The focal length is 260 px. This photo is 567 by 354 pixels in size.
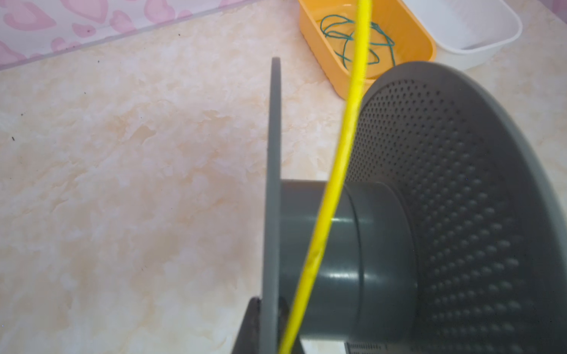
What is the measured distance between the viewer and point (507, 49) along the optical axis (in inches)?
20.14

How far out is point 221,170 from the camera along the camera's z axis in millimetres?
382

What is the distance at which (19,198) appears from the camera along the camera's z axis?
13.60 inches

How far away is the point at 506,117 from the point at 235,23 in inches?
20.71

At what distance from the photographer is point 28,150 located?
1.223 feet

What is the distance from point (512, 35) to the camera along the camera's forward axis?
0.439m

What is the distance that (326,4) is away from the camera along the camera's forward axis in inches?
19.87

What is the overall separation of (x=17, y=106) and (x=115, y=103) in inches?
6.58

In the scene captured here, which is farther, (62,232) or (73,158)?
(73,158)

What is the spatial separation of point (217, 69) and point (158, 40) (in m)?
0.140

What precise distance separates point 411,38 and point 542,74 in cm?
25.8

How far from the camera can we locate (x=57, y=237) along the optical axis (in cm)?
33.0

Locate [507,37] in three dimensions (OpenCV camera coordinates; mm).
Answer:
(374, -220, 449)

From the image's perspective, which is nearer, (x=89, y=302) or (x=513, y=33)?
(x=89, y=302)

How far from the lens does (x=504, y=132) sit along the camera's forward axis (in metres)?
0.077

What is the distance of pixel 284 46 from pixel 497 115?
1.515ft

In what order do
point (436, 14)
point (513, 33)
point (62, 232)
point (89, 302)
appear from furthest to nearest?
point (436, 14) > point (513, 33) > point (62, 232) > point (89, 302)

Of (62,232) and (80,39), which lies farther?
(80,39)

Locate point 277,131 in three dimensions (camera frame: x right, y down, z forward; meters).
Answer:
(-0.002, -0.012, 0.073)

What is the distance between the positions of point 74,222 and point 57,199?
1.90 inches

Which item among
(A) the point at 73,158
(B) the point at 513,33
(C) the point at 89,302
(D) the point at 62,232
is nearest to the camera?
(C) the point at 89,302

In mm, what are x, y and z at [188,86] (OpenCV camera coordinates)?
(-169, -150, 435)

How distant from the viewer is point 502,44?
421mm
